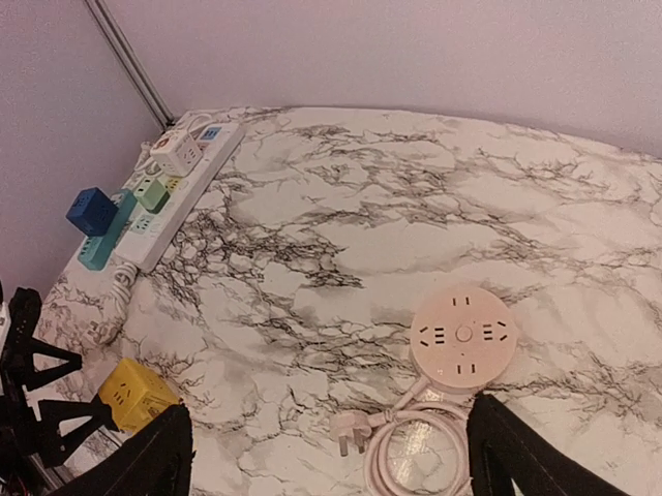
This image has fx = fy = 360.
Operator: left or right of the jaws: the pink round socket hub at column 462, row 333
Robot: right
Operator: How far in the gripper's pointing direction does the yellow cube adapter at column 137, row 395 lie beyond the fingertips? A rough figure will do.
Robot: 15 cm
Operator: In this wrist-cam shot, is the yellow cube adapter at column 137, row 395 on the left or the right side of the fingers?
Robot: left
Operator: how far ahead of the gripper tips is the pink round socket hub at column 462, row 333 along its axis
A rough figure will do.
Robot: 17 cm
